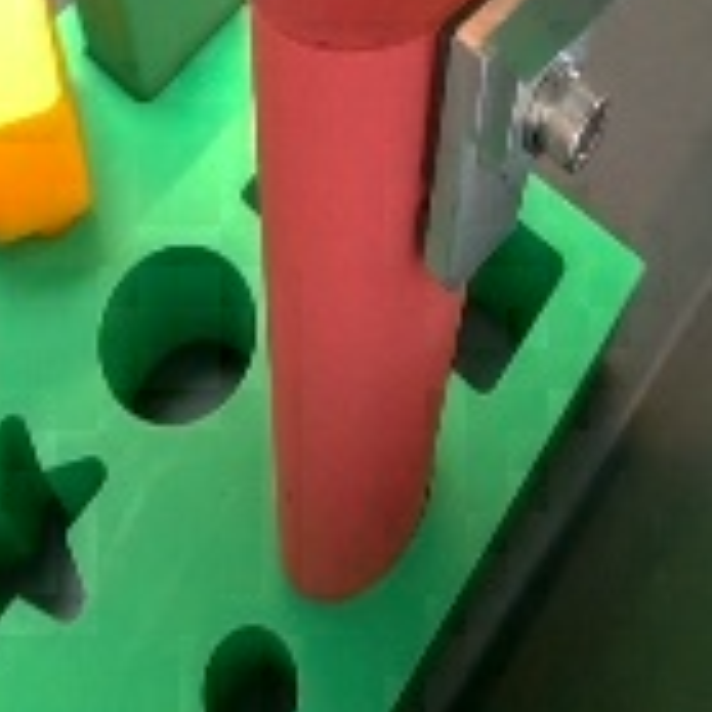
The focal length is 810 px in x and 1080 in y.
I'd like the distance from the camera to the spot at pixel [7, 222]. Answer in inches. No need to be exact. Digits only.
10
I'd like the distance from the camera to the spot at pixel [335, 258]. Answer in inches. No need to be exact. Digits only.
6
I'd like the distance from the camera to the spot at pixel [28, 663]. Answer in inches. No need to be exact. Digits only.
9
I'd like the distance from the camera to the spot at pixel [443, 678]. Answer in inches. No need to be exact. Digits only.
11
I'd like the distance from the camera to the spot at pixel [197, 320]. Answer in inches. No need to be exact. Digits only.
12
